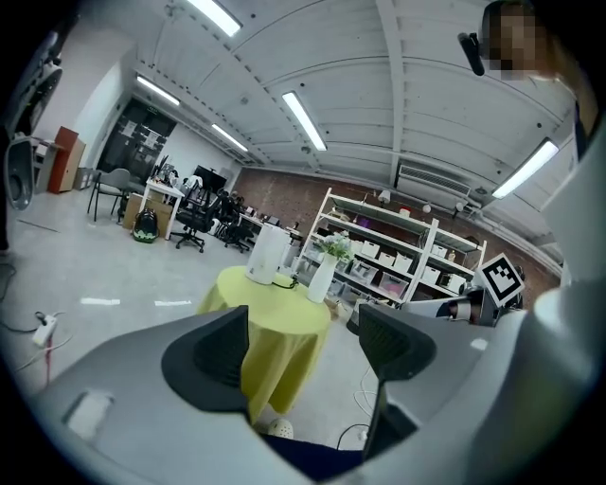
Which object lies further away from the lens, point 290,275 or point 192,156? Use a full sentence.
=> Between point 192,156 and point 290,275, the one that lies farther from the camera is point 192,156.
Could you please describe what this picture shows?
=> A wide-angle view past a gripper's dark jaws shows a workshop-like room with a round table under a yellow cloth, storage shelves, desks and office chairs.
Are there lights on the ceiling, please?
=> Yes, there are.
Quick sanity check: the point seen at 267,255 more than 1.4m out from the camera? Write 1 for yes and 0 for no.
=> 0
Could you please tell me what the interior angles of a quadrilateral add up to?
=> They add up to 360 degrees.
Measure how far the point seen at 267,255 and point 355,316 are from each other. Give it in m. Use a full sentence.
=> The distance separating the point seen at 267,255 and point 355,316 is roughly 1.7m.
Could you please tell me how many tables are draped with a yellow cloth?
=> Just one.
